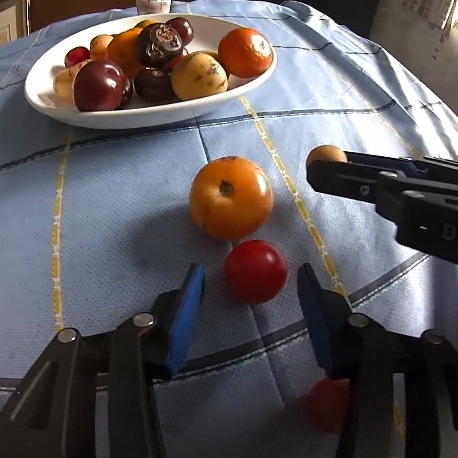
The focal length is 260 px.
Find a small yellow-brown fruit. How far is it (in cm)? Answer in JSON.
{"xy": [324, 155], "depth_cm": 14.3}
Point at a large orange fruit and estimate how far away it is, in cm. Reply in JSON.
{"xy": [230, 198], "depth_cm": 12.7}
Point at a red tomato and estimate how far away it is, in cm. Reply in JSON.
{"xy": [255, 271], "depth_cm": 11.6}
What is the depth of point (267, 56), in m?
0.192
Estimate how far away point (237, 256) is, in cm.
12.0
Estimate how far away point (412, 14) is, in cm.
97.6
